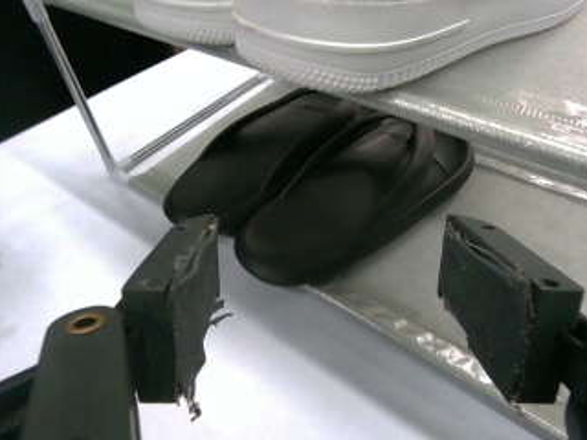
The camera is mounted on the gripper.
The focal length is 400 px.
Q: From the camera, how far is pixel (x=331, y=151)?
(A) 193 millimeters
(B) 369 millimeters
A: B
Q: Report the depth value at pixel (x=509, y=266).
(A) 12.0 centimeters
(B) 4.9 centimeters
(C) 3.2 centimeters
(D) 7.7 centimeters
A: D
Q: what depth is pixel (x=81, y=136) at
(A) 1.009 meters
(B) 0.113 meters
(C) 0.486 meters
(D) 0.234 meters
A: C
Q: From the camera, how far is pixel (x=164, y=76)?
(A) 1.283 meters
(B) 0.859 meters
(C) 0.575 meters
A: C
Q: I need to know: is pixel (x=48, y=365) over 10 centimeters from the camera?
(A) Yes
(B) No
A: B
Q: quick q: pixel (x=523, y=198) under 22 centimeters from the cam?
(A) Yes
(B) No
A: B
